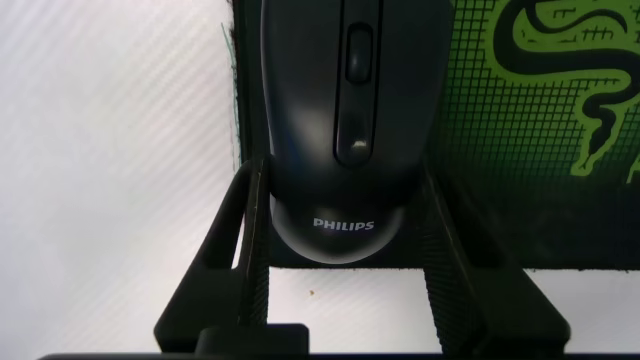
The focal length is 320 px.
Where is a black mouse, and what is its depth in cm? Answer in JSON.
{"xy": [356, 51], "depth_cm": 8.8}
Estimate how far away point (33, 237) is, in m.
0.164
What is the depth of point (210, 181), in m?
0.154
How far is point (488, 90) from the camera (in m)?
0.139
